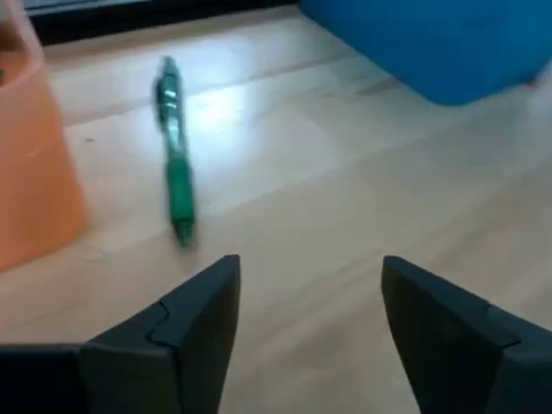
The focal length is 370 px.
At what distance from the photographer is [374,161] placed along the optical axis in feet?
0.605

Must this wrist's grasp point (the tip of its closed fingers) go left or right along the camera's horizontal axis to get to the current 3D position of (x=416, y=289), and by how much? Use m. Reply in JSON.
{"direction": "right", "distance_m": 0.019}

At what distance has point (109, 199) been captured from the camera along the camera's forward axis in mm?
159

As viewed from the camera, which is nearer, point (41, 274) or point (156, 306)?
point (156, 306)

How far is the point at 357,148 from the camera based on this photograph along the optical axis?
7.48 inches

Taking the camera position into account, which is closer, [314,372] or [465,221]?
[314,372]

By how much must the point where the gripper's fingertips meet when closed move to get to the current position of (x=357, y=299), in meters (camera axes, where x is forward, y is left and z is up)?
(0.024, -0.017, -0.013)

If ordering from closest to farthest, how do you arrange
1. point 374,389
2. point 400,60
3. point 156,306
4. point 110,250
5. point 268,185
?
point 156,306 < point 374,389 < point 110,250 < point 268,185 < point 400,60

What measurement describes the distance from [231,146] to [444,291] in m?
0.131

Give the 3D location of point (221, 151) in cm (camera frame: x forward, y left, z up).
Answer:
(18.4, 2.7, 2.7)

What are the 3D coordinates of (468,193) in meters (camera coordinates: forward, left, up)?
(0.172, -0.091, 0.006)

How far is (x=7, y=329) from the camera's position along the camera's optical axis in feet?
0.389

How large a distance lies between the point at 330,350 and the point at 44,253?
0.355ft

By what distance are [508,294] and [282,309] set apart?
0.086 metres

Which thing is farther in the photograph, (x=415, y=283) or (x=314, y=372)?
(x=314, y=372)

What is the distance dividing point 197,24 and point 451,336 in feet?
0.910

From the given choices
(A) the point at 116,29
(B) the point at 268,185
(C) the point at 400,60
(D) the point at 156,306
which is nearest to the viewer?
(D) the point at 156,306

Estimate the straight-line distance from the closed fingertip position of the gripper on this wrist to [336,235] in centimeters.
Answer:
4.6

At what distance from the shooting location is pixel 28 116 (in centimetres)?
10.7

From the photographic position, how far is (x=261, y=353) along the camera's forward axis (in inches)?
4.68

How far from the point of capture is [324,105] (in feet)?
0.706

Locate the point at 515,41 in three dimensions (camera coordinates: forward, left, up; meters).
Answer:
(0.197, -0.130, 0.089)

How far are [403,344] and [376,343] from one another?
1.42 inches

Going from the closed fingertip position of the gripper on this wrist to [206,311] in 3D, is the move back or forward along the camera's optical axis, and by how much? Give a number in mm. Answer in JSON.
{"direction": "back", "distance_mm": 39}

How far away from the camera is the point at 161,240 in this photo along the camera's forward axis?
146mm

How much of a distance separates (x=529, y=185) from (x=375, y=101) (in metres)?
0.094

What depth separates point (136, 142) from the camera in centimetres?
18.5
